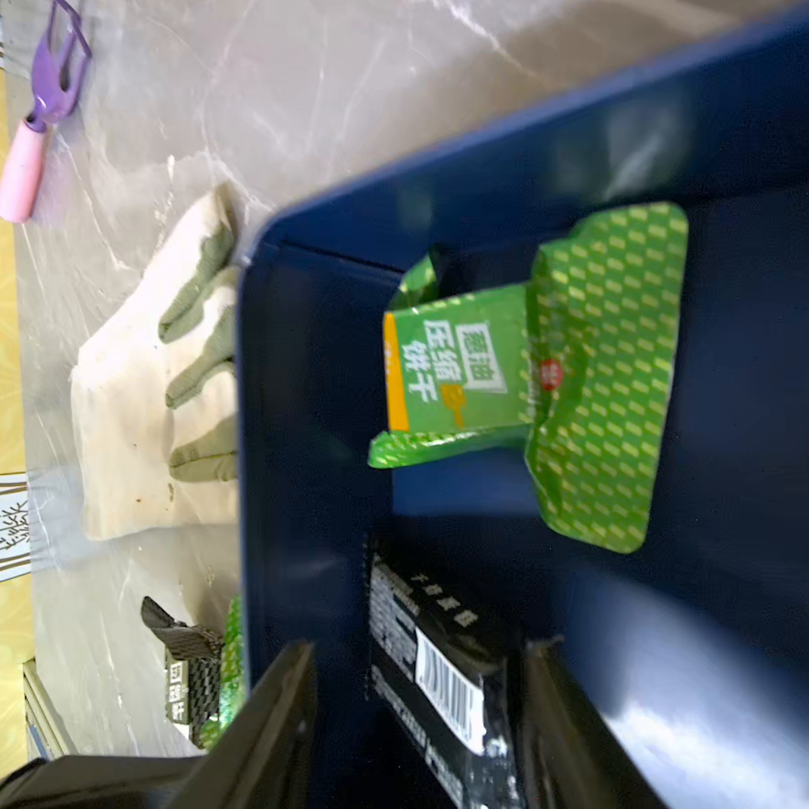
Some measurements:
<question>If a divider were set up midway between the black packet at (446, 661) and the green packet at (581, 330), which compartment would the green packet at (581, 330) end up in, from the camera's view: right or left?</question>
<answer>right</answer>
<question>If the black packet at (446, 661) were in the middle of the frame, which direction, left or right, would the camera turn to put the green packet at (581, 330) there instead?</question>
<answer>right</answer>
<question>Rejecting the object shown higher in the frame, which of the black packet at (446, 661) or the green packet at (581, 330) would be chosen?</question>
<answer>the black packet</answer>
